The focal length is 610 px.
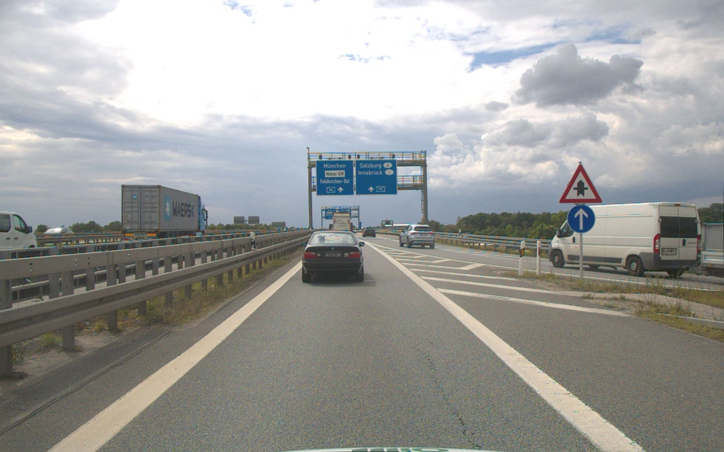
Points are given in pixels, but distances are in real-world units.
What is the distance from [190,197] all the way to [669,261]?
3765cm

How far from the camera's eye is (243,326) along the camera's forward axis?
9.48 m

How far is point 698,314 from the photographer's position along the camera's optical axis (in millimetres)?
10748

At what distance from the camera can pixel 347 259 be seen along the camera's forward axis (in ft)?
49.1

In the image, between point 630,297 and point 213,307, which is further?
point 630,297

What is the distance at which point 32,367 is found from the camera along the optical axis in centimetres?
669

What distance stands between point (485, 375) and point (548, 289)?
28.8 ft

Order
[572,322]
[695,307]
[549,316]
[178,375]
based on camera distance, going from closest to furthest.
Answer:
[178,375]
[572,322]
[549,316]
[695,307]

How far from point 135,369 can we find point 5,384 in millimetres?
1221

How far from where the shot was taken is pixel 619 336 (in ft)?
27.6

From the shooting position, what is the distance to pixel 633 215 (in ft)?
68.8

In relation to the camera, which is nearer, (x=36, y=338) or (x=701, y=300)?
(x=36, y=338)

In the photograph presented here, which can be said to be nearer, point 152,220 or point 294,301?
point 294,301

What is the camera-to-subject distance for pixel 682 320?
9563 millimetres

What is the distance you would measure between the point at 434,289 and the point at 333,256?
2.59 meters

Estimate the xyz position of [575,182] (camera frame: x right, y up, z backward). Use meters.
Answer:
(5.60, 1.02, -16.43)

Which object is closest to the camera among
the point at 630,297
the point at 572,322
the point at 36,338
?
the point at 36,338

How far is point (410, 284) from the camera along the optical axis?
16135 mm

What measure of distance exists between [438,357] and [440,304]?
185 inches

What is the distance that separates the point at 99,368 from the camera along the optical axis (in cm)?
671

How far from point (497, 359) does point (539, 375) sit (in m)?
0.73

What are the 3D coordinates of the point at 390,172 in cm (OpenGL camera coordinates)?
(288, 598, -7666)

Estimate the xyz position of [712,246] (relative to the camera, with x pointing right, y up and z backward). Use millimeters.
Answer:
(11385, -756, -20141)
